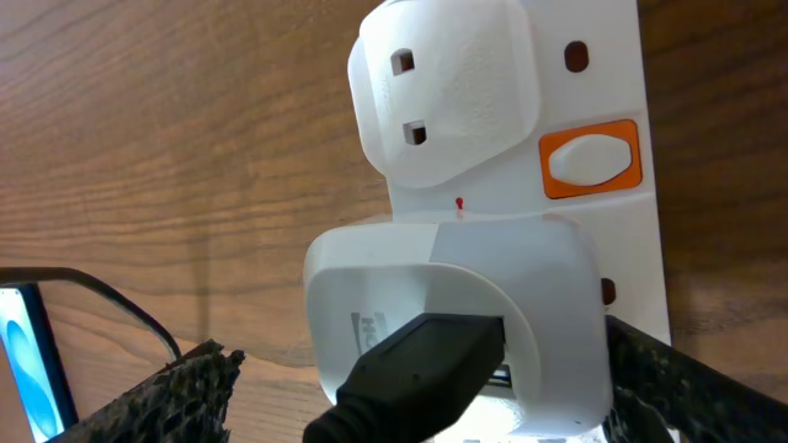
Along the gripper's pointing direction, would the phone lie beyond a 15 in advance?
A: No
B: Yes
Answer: A
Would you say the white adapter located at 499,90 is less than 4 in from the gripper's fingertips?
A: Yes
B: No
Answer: A
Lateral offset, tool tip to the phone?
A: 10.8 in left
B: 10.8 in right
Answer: A
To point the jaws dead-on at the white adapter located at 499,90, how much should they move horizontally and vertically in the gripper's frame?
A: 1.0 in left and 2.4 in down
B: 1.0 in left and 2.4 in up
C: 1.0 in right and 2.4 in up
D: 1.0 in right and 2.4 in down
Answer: C
